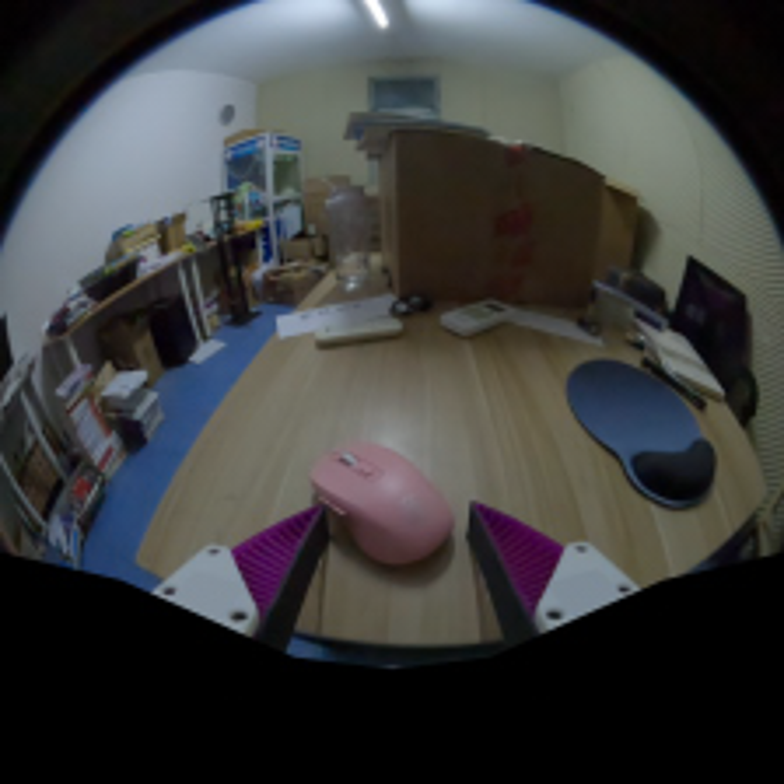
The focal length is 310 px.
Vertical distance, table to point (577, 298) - 20 millimetres
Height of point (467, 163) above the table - 252 millimetres
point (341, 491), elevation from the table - 38 millimetres
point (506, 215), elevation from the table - 166 millimetres
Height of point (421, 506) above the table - 35 millimetres
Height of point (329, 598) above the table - 0 millimetres
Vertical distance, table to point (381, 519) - 37 millimetres
